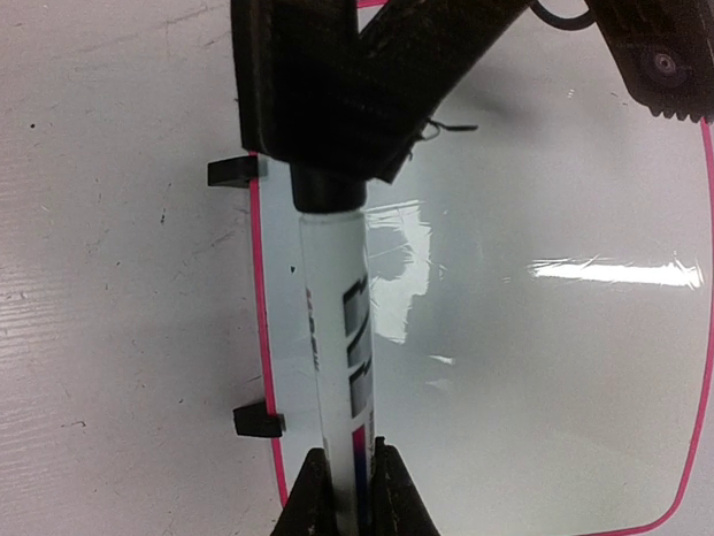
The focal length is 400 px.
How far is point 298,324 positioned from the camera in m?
0.23

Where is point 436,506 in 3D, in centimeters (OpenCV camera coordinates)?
(5.0, 14.9, 21.4)

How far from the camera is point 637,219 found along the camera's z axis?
175 millimetres

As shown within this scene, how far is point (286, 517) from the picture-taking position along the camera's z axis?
64 millimetres

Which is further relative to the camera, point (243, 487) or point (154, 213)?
point (243, 487)

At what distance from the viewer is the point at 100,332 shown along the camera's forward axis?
0.19 metres

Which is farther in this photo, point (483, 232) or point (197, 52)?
point (197, 52)

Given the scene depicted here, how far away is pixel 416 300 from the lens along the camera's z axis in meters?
0.21

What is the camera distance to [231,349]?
0.25 m

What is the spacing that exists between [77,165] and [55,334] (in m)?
0.10

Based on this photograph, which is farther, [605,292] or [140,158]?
[140,158]

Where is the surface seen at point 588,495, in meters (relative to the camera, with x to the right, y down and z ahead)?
(0.144, 0.141, 0.189)

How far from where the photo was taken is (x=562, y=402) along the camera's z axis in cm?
19.2

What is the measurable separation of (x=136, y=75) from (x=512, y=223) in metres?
0.24

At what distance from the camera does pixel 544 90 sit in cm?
18.2

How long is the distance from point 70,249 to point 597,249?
0.29 metres

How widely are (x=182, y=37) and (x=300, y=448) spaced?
0.28 m

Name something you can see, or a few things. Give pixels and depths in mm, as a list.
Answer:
- marker (334, 334): 59 mm
